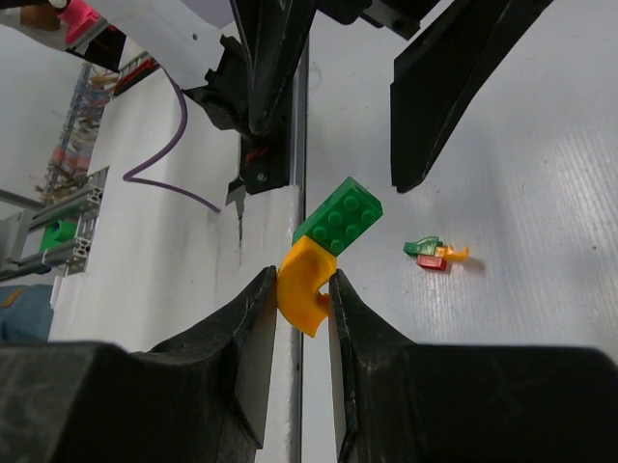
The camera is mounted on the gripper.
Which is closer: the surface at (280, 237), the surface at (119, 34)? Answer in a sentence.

I'd say the surface at (280, 237).

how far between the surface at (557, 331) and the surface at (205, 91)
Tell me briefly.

Somewhere around 43 centimetres.

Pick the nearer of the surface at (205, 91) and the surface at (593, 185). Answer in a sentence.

The surface at (593, 185) sits closer.

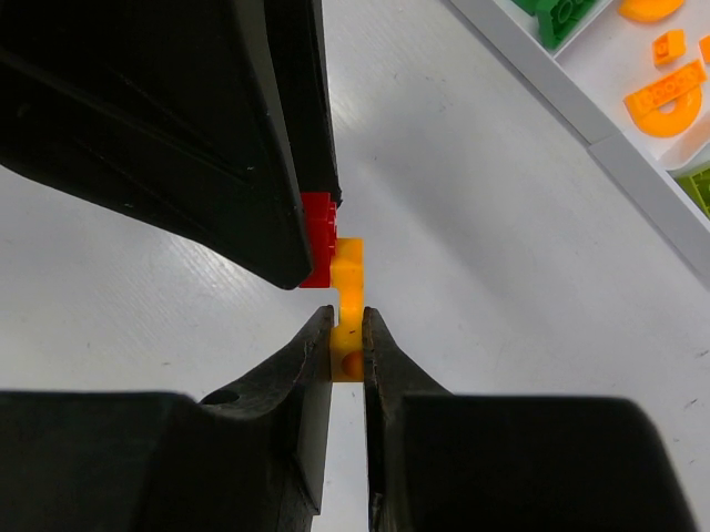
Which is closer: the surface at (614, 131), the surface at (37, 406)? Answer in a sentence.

I'd say the surface at (37, 406).

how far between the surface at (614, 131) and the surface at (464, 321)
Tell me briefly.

Somewhere around 15 centimetres.

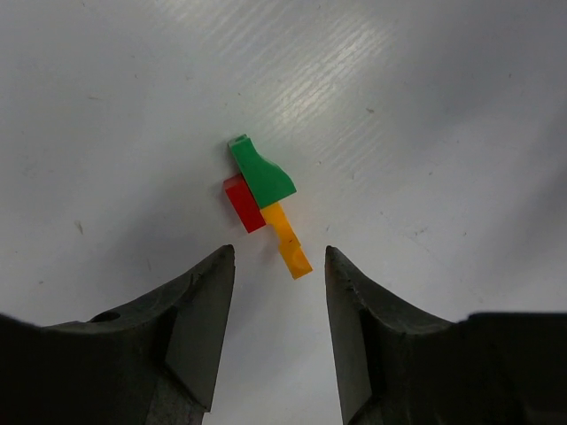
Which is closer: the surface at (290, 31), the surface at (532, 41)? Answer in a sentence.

I'd say the surface at (290, 31).

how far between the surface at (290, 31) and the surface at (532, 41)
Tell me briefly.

Somewhere around 13 centimetres.

